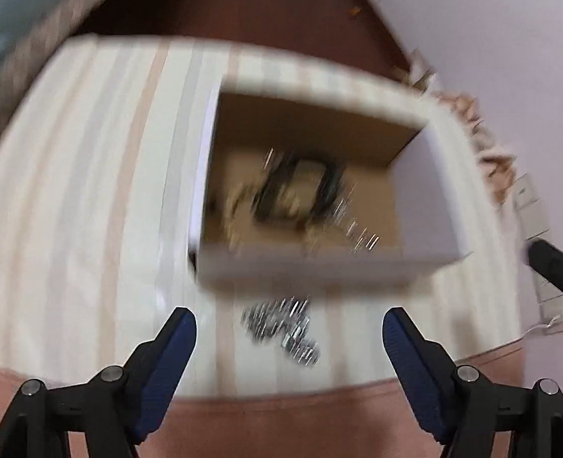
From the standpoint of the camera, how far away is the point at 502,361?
9.53 inches

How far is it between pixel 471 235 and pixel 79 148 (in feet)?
1.317

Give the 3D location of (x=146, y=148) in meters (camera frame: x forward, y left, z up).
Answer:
(0.237, 0.115, 0.068)

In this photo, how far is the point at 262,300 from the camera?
0.213 metres

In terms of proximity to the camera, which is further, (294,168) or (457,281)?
(457,281)

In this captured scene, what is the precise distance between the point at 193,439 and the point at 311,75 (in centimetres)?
36.8

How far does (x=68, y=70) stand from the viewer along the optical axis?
0.249 meters

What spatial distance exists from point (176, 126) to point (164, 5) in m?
1.267

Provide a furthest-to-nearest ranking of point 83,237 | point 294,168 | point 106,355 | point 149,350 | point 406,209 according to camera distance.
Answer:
point 406,209 → point 294,168 → point 83,237 → point 106,355 → point 149,350

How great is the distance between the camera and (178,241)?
214 mm

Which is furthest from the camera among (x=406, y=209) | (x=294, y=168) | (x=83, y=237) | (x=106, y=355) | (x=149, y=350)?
(x=406, y=209)

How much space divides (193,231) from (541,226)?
86.9 centimetres

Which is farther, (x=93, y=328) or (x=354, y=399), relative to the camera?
(x=354, y=399)

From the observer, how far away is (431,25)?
3.147 feet

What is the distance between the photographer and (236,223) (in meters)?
0.229

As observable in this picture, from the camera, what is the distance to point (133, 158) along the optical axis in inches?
9.06

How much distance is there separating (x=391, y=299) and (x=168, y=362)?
0.656 ft

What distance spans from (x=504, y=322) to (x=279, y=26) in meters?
1.323

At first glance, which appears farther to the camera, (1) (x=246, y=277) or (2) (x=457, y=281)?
(2) (x=457, y=281)

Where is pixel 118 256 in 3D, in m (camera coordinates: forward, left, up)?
(0.198, 0.117, -0.020)

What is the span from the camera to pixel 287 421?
18.3 cm

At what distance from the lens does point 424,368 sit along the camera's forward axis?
0.075 meters

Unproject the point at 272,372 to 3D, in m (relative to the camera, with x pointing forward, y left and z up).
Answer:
(0.195, 0.007, -0.098)
